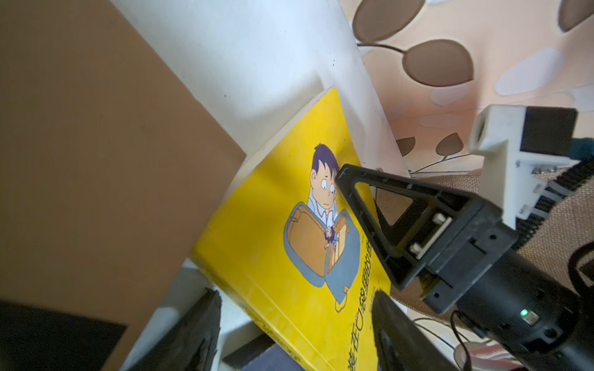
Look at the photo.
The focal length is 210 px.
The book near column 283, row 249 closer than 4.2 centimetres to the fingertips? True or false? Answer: True
